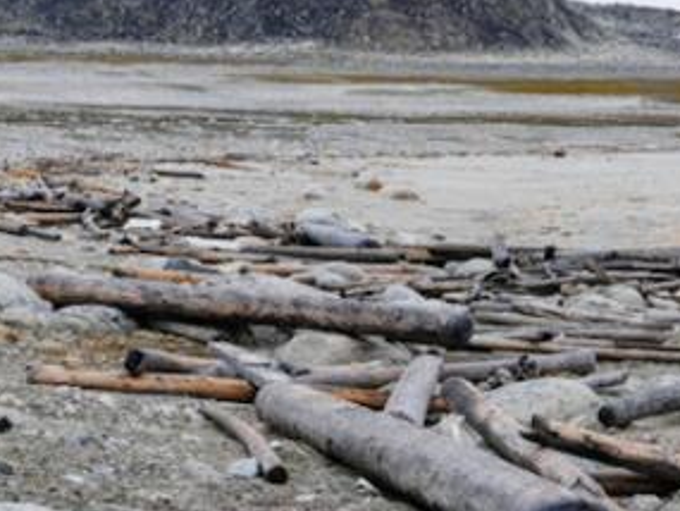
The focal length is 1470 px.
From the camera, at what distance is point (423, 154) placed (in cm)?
2899

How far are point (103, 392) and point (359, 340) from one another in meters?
1.95

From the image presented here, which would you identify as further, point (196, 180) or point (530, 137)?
point (530, 137)

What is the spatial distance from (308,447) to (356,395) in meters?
0.82

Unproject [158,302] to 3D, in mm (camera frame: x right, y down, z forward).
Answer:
(-1175, 301, 9623)

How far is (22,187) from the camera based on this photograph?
58.0ft

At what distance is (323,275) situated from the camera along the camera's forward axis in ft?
39.2

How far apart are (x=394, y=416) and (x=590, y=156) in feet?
74.7

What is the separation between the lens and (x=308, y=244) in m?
14.2

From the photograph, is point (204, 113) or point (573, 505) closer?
point (573, 505)

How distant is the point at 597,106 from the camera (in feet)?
168

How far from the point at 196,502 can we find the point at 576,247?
10.5 m

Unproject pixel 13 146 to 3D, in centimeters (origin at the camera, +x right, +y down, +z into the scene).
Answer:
(-572, -190, 2598)

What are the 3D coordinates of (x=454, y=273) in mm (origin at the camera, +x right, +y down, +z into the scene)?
(994, 155, 12762)

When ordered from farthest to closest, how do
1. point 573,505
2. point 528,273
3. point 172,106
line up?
point 172,106
point 528,273
point 573,505

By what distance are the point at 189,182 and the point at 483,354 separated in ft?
40.7

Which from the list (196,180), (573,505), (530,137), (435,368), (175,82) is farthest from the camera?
(175,82)

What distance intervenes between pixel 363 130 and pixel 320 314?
2664 cm

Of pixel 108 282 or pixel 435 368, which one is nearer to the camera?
pixel 435 368

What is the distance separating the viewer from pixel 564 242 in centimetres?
1647

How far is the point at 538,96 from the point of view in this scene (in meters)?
57.5

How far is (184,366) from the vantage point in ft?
27.1

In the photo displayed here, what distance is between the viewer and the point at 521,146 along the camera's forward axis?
31577 millimetres
